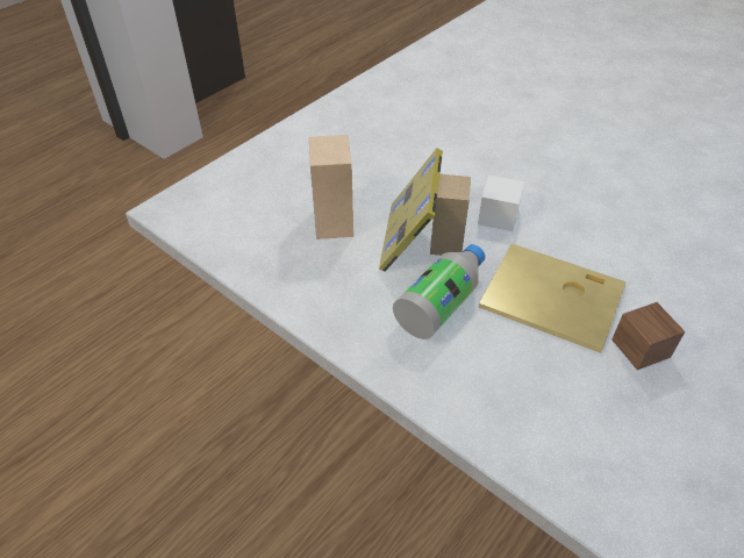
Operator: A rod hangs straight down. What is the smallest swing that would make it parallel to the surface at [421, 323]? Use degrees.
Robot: about 0°
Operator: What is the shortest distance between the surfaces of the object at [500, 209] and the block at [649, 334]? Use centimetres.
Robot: about 22.2 cm
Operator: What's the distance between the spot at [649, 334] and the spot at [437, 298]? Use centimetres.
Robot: about 25.1 cm
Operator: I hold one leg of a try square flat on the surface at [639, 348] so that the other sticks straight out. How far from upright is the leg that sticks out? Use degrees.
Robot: about 90°
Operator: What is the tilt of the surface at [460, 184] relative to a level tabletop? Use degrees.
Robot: about 0°
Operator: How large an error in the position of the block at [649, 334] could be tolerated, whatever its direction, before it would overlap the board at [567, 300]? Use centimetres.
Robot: about 0.6 cm
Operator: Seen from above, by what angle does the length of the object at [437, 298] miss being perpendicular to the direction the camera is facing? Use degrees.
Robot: about 52°
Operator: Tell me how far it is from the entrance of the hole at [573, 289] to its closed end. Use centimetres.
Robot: about 0.6 cm
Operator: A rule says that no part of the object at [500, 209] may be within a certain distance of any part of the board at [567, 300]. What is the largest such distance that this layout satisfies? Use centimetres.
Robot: about 3.4 cm
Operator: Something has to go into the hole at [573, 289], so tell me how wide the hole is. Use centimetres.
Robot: about 2.9 cm
